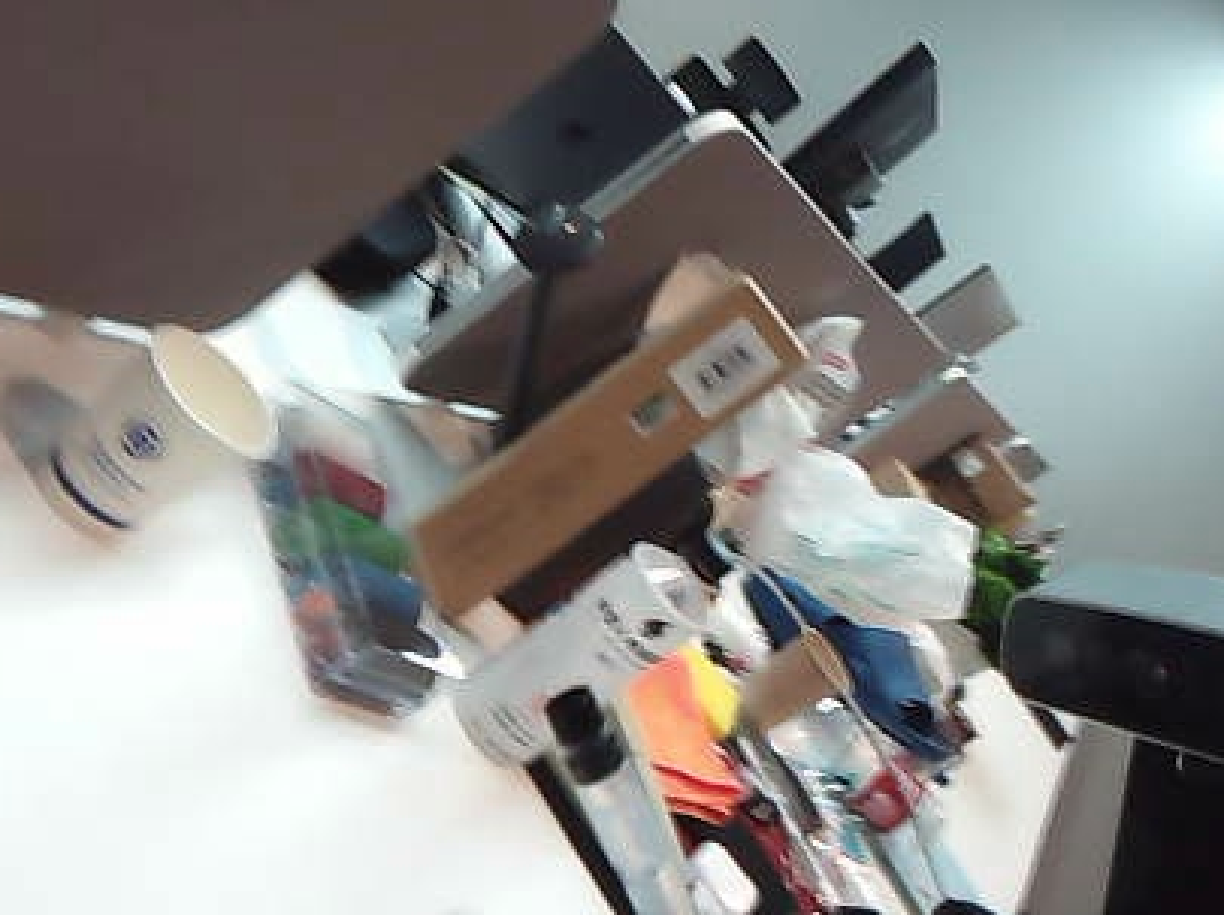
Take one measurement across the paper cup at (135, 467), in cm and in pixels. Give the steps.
True size ≈ 10.0 cm
Opposite edges: (79, 524), (235, 368)
Size in pixels = √((235 − 79)² + (524 − 368)²) = 221 px
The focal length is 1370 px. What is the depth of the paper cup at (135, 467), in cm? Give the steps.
Depth = focal length × true size / size in pixels = 1370 × 10.0 / 221 = 62.0 cm
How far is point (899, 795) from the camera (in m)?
1.374
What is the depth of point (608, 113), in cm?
138.7
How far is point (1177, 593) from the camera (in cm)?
24.3
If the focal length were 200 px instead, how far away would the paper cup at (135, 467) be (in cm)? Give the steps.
Depth = focal length × true size / size in pixels = 200 × 10.0 / 221 = 9.0 cm
